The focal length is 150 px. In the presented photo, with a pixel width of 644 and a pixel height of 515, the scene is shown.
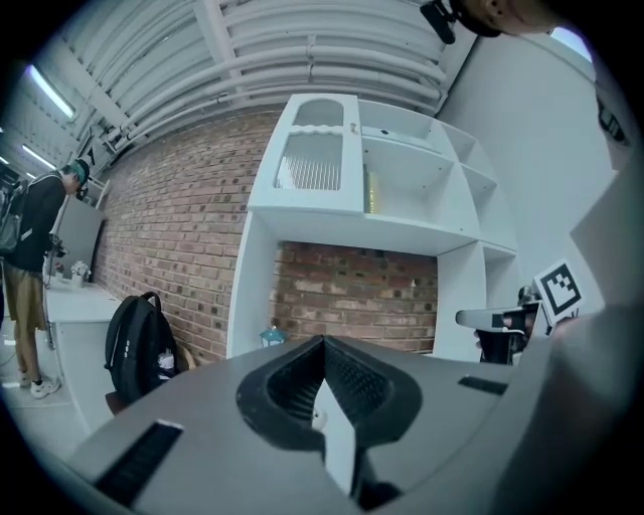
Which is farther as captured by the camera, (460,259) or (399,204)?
(399,204)

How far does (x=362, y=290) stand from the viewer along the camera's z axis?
0.65 meters

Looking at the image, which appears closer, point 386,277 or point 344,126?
point 344,126

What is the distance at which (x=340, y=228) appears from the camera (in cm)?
46.1

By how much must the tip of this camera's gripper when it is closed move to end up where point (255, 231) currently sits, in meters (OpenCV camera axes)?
(-0.197, -0.132, 0.299)

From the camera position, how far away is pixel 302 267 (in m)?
0.67

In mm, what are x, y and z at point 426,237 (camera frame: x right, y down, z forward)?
(338, -70, 435)

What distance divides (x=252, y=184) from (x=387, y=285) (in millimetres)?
888

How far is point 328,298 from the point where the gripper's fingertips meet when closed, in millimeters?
545

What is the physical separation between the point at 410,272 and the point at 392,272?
0.297 feet

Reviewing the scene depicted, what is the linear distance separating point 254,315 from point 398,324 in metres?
0.60

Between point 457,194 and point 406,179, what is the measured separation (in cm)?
23.4

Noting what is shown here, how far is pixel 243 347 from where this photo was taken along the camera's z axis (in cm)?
36.6

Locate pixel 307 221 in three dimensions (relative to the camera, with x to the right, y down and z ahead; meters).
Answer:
(-0.042, -0.109, 0.433)

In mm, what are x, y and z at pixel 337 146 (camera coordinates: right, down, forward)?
(51, -364, 423)

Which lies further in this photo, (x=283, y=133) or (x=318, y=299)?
(x=318, y=299)

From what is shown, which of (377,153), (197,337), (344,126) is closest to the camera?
(344,126)

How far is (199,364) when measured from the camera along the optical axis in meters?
0.57

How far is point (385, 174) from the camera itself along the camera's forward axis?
58.9 cm

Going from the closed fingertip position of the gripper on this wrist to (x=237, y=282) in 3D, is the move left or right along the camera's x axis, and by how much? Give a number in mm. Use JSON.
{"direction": "left", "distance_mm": 215}

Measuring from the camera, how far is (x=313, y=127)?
432 mm

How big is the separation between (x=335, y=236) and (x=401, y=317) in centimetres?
47.7

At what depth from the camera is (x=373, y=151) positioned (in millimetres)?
487

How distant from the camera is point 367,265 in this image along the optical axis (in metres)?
0.67

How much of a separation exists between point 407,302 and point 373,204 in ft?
1.53

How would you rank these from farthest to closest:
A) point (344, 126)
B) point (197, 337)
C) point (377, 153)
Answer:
point (197, 337) > point (377, 153) > point (344, 126)

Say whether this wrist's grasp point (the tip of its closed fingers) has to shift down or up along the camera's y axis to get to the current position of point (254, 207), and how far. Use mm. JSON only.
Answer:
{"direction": "up", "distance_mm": 191}
